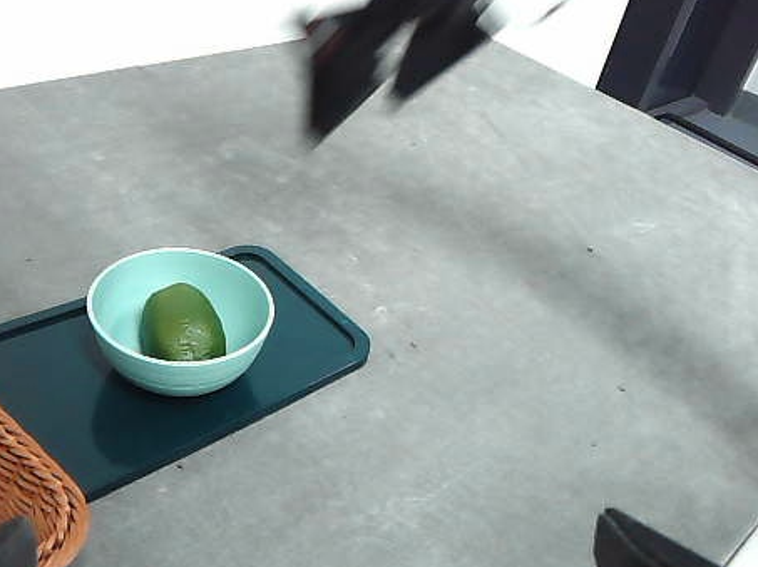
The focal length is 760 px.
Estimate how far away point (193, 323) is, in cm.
51.1
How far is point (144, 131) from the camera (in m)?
0.783
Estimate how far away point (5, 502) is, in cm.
39.6
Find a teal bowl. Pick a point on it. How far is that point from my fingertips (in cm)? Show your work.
Where the fingertips would meet: at (324, 535), depth ≈ 12.3 cm
Teal bowl: at (241, 300), depth ≈ 54.4 cm
Ahead = object depth − fingertip depth = 54.4 − 12.3 = 42.1 cm
Right of the fingertips ≈ -5.6 cm
Down from the fingertips ≈ -6.7 cm
Straight-line distance = √(ahead² + right² + down²) = √(42.1² + (-5.6)² + (-6.7)²) = 43.0 cm
